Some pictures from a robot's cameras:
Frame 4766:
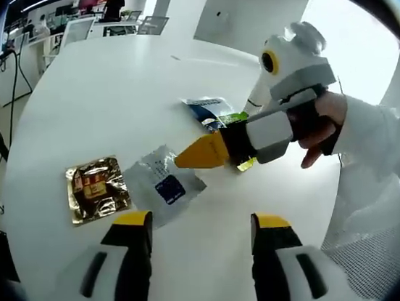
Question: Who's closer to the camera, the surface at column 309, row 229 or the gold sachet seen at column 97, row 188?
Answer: The gold sachet seen at column 97, row 188.

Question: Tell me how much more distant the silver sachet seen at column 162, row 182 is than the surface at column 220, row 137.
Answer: About 29 mm.

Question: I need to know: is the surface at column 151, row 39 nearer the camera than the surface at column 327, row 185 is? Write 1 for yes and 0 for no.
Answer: 0

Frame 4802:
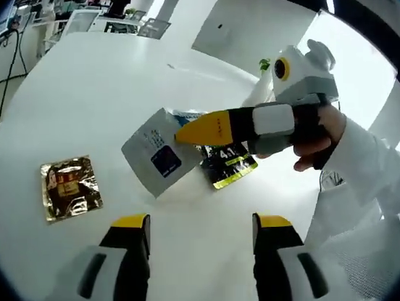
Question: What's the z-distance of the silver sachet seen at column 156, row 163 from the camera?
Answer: About 130 mm.

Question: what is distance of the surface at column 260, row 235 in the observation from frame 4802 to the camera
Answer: About 79 mm.

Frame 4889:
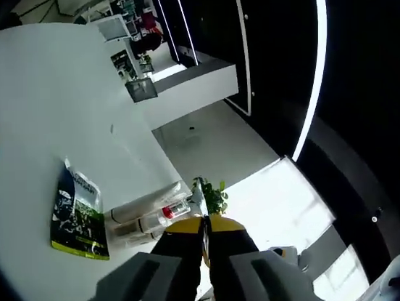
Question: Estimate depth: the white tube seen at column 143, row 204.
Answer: About 237 mm.

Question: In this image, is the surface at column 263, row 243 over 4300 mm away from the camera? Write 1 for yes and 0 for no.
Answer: 0

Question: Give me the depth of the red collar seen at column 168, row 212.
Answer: About 283 mm.

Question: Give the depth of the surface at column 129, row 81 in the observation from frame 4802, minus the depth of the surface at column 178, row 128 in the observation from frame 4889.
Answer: -3531 mm.

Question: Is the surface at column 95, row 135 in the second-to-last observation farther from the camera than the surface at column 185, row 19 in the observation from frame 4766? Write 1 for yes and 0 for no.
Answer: 0

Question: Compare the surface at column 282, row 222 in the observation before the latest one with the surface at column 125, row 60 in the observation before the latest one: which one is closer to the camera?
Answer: The surface at column 282, row 222 in the observation before the latest one.

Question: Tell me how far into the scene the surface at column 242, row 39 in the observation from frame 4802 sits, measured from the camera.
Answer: About 2351 mm.

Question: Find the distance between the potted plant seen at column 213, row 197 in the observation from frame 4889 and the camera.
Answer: About 1123 mm.

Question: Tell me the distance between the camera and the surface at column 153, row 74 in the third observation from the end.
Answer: About 311 mm.

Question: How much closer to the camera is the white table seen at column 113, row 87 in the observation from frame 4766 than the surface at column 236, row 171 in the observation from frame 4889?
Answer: 2630 mm.

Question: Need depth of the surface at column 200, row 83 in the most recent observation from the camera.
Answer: About 2844 mm.

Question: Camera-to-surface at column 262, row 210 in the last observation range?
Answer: About 2366 mm.

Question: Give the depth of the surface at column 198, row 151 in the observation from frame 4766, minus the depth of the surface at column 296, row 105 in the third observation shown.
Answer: -2097 mm.

